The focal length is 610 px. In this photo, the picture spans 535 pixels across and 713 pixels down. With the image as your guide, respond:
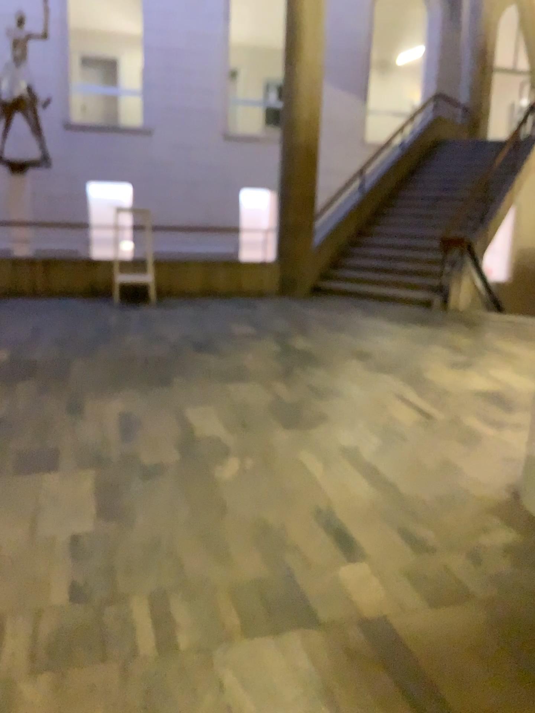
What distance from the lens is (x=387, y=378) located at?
485cm

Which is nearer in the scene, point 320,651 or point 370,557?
point 320,651

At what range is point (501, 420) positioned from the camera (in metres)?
4.01

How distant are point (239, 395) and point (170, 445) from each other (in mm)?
1004

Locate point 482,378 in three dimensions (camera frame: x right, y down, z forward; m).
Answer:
(1.74, 0.24, 4.88)

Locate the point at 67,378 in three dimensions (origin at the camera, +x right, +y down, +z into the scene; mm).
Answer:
(-1497, 226, 4547)

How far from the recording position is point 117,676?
178cm

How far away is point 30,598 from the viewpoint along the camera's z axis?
2.10 metres

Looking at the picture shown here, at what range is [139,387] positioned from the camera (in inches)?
173

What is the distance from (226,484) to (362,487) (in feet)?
2.23

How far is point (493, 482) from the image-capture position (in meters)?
3.13

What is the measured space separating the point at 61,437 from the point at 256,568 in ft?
5.49

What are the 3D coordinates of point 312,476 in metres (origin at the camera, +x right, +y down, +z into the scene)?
(0.24, 0.66, 3.12)

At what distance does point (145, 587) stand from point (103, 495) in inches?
29.0

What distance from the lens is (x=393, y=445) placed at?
140 inches

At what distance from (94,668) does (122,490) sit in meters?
1.12

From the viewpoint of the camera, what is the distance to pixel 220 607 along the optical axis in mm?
2088

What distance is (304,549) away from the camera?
2453 millimetres

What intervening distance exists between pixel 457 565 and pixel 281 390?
2277 millimetres
